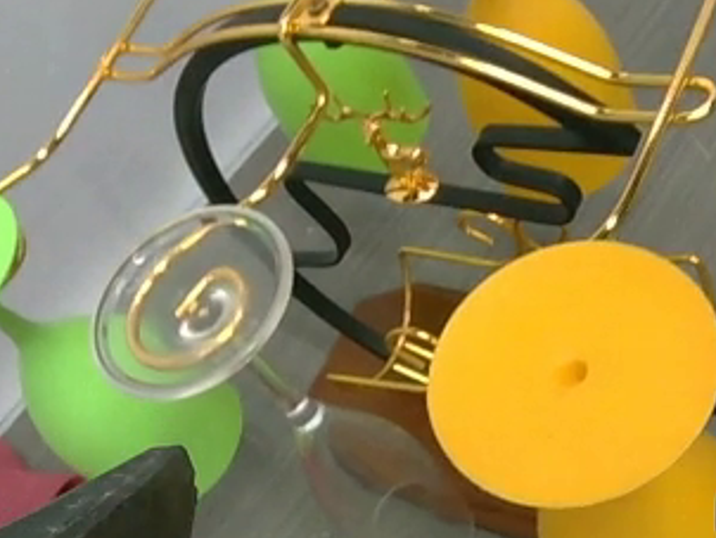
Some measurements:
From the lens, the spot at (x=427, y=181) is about 37.8 cm away.
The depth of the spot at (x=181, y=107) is 41.7 cm.
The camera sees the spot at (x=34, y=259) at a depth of 68.4 cm.
